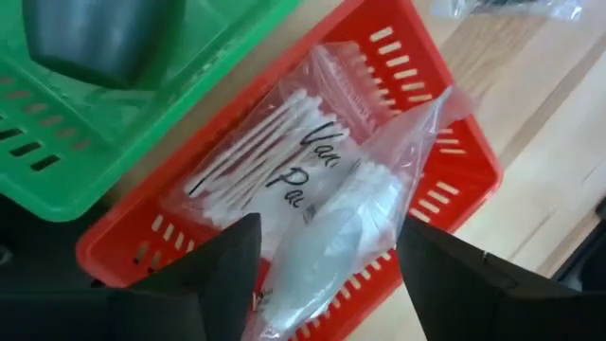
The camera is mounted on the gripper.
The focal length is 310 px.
(1) Is the pointing axis of your fingers within 1.9 in of the green tray at (80, 128)?
(A) No
(B) Yes
Solution: (A) No
(2) How far forward, along the gripper's axis, is the red tray at (142, 237) from the tips of the jaws?
Solution: 0.6 in
(3) To get the tool pointing straight at the red tray at (142, 237), which way do I go and by how much?
(A) 3.1 in left; 0.5 in down
(B) 3.1 in right; 0.5 in down
Solution: (A) 3.1 in left; 0.5 in down
(4) If the gripper moves 0.7 in in the direction it points, is it still short of the green tray at (80, 128), or not?
(A) Yes
(B) No
Solution: (A) Yes
